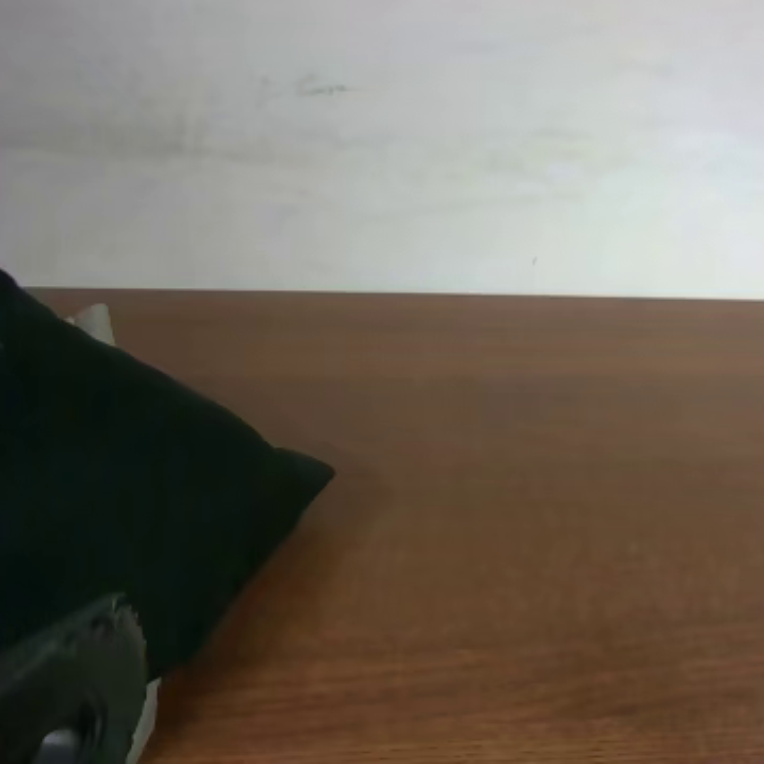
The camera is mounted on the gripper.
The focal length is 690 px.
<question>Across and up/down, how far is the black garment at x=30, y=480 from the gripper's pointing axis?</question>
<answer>Left: 17.3cm; down: 7.6cm.</answer>
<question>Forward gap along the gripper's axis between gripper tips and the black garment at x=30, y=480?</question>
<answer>Approx. 14.7cm.</answer>
